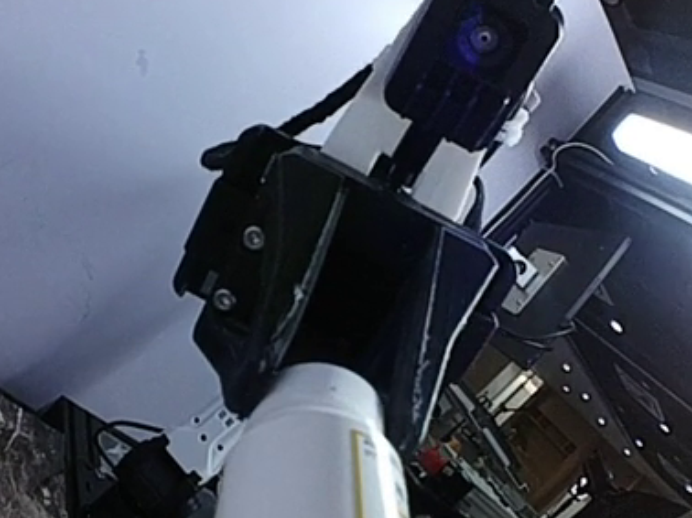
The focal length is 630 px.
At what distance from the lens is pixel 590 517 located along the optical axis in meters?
2.701

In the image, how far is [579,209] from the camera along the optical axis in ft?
2.889

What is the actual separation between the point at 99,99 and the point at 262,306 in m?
0.579

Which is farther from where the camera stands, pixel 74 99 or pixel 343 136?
pixel 74 99

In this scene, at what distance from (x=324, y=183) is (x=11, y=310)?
657 mm

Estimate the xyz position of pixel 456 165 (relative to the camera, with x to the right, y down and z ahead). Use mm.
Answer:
(35, -29, 193)

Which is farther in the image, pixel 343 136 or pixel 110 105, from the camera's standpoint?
pixel 110 105

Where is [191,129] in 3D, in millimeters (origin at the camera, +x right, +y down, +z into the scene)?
(-174, -146, 684)

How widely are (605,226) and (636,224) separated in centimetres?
6.9

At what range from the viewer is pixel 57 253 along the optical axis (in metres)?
0.683

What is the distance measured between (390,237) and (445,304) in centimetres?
3.3

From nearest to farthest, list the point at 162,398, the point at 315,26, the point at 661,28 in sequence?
the point at 315,26 → the point at 162,398 → the point at 661,28

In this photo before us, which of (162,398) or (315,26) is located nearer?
(315,26)

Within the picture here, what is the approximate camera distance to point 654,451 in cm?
556.3

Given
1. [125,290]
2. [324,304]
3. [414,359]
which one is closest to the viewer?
[414,359]

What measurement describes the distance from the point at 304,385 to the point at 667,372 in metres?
5.786

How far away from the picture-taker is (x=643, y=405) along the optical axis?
5.670 meters

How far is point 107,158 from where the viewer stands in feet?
2.165

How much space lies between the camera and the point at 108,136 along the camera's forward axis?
649 millimetres

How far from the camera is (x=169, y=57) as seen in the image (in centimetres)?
63.9

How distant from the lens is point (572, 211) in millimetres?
905

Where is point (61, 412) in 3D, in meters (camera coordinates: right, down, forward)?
(-0.360, 0.201, 0.731)

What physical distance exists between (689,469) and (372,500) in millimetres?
6480
